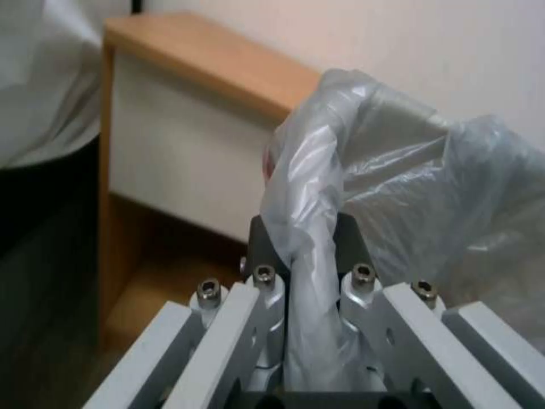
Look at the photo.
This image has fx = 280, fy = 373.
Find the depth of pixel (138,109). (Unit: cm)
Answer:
33.2 cm
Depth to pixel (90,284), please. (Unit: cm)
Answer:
58.5 cm
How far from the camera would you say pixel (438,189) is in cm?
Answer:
14.9 cm
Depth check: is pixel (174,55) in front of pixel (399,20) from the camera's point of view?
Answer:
yes
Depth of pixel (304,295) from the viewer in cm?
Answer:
9.7 cm
